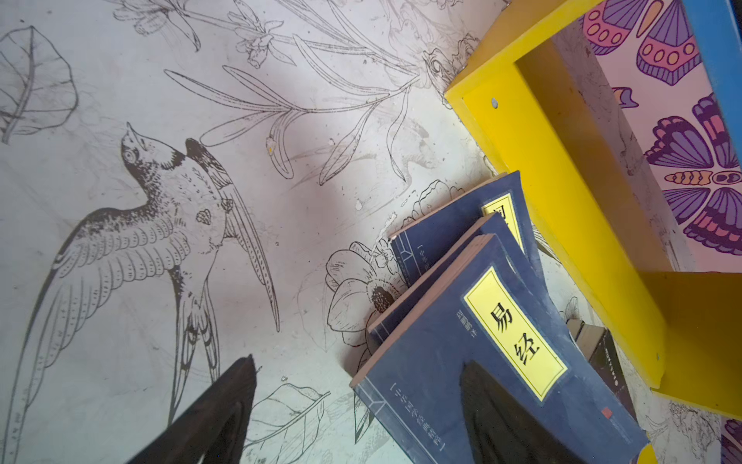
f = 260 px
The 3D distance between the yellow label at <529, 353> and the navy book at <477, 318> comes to 5.0 centimeters.
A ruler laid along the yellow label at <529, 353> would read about 9.1 centimeters.
